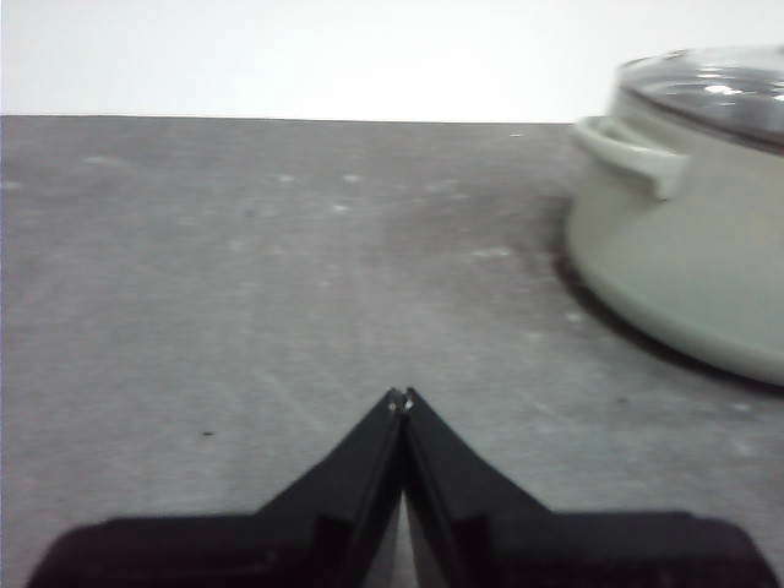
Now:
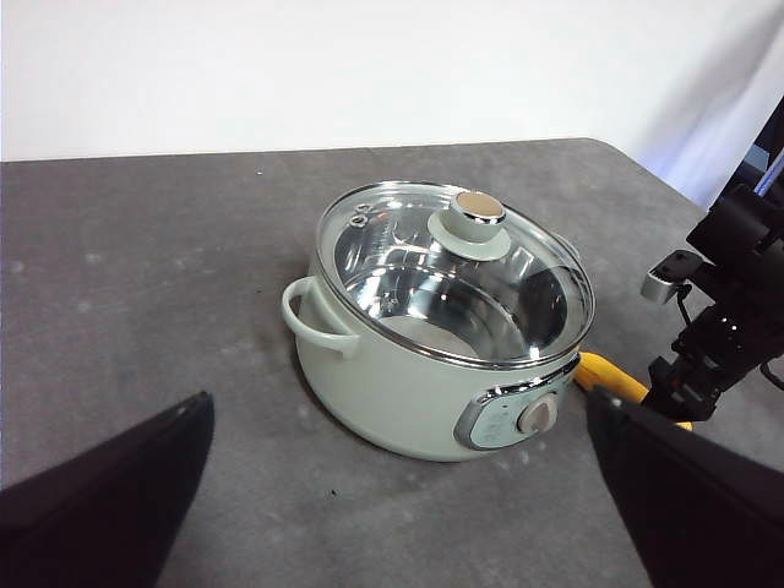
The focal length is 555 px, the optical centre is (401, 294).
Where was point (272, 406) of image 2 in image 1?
[534, 305]
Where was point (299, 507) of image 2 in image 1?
[575, 406]
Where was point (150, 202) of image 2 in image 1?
[406, 148]
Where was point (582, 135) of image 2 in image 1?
out of view
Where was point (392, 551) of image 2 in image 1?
[726, 485]
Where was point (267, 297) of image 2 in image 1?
[524, 219]
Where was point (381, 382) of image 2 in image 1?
[714, 226]
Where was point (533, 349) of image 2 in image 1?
out of view
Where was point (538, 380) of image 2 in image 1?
out of view
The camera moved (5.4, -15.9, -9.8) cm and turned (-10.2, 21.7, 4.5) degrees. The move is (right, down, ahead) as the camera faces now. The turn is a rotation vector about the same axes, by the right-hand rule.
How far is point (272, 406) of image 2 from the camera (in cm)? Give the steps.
In image 1: (534, 305)
Lens distortion: small
With the camera's turn undone = (534, 305) rotated by (10.2, -21.7, -4.5) degrees = (317, 203)
Shift in y = 203 − 406 = -203 px
Pixels from centre = 203 − 294 = -91 px
Depth = (focal length × move down − pixels from centre × move ahead) / shift = (555 × (-15.9) − (-91) × (-9.8)) / (-203) = (-8824.5 − 891.8) / (-203) = -9716.3 / (-203) = 47.9 cm
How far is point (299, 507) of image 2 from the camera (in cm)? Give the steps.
In image 1: (575, 406)
Lens distortion: small
With the camera's turn undone = (575, 406) rotated by (10.2, -21.7, -4.5) degrees = (362, 297)
Shift in y = 297 − 507 = -210 px
Pixels from centre = 297 − 294 = 3 px
Depth = (focal length × move down − pixels from centre × move ahead) / shift = (555 × (-15.9) − 3 × (-9.8)) / (-210) = (-8824.5 − (-29.4)) / (-210) = -8795.1 / (-210) = 41.9 cm
